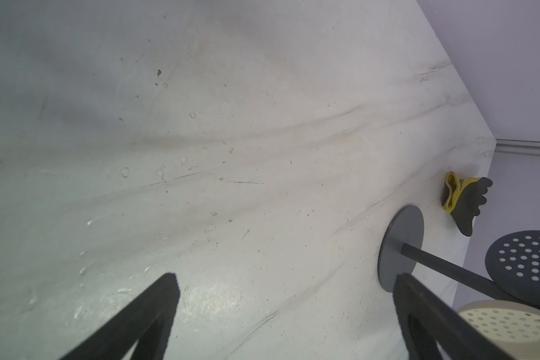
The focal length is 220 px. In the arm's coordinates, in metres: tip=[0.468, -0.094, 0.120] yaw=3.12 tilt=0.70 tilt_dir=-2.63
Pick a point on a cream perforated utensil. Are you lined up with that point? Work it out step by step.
Cream perforated utensil: pixel (528, 334)
Spot straight below the gripper: (216, 214)
Offset right in the image ≈ 0.302 m
Offset up in the image ≈ -0.157 m
Image right, in the arm's axes = (cos(yaw), sin(yaw)) = (cos(3.12), sin(3.12)) = (-1.000, 0.022)
Image up, in the arm's axes = (-sin(yaw), cos(yaw)) = (-0.022, -1.000)
Move = offset right * image right + offset up * image up = 0.302 * (-1.000, 0.022) + (-0.157) * (-0.022, -1.000) = (-0.299, 0.164) m
New position = tip + move = (0.468, -0.094) + (-0.299, 0.164) = (0.169, 0.070) m
Distance to move = sqrt((-0.299)^2 + 0.164^2) = 0.341 m
Lined up (within 0.02 m)? 0.341 >= 0.02, so no
